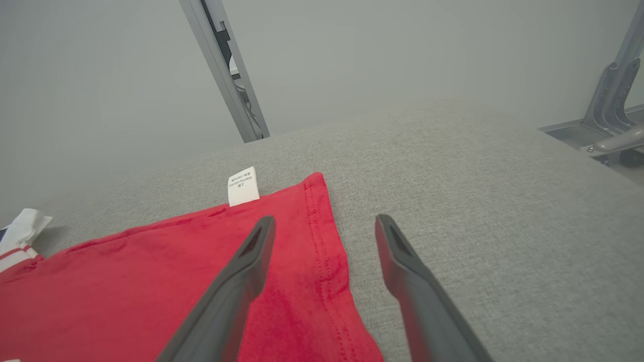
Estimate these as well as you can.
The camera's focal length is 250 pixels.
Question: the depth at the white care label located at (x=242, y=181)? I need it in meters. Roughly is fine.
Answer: 0.21 meters

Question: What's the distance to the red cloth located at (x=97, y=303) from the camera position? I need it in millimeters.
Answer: 160 millimeters

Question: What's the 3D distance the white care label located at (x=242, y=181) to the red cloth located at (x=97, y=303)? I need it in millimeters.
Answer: 129 millimeters

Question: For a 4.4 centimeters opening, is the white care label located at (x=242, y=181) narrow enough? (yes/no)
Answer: Yes

